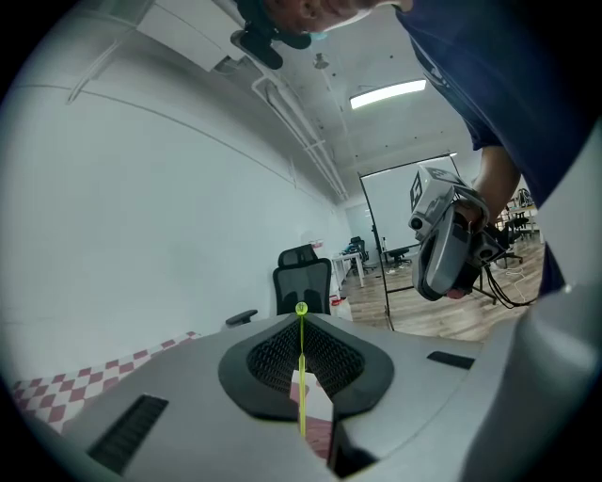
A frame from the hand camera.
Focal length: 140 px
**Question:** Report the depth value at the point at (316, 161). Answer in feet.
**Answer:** Roughly 8.3 ft.

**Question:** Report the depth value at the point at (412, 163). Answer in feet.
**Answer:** Roughly 4.1 ft.

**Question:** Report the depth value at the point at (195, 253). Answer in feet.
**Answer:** Roughly 2.3 ft.

